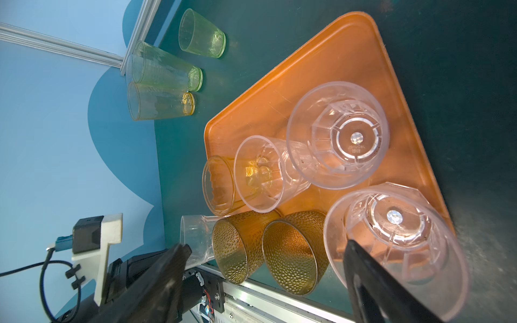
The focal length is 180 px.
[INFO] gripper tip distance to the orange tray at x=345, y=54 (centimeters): 23.8
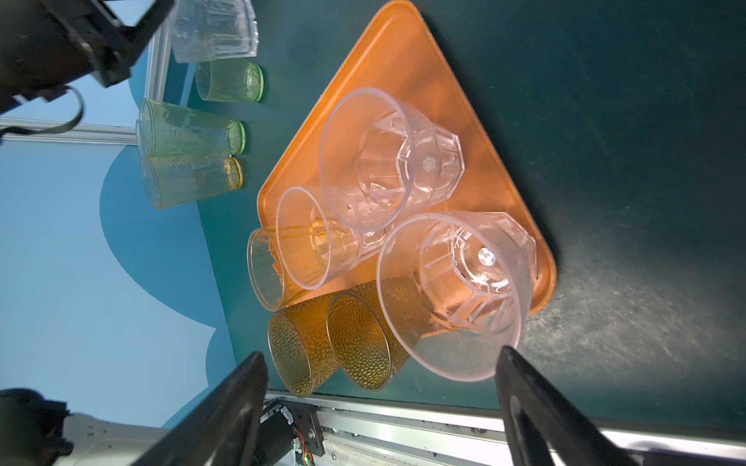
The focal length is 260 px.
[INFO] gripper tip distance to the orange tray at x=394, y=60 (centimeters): 24.4
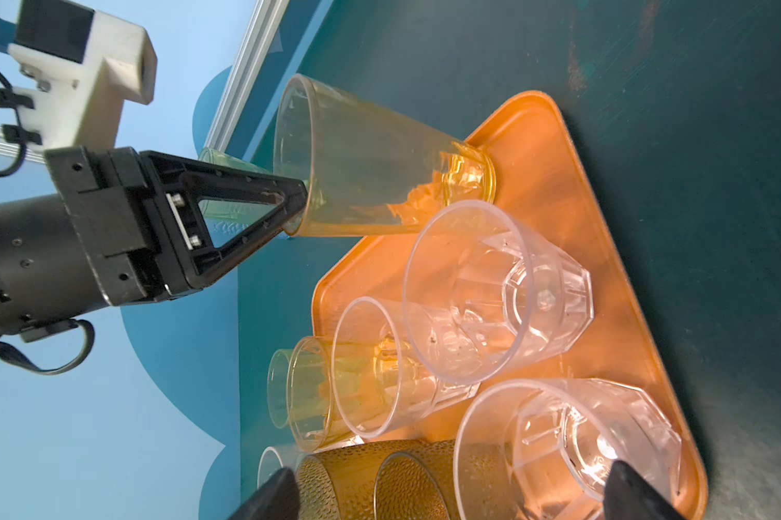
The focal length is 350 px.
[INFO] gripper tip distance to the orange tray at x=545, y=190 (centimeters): 20.1
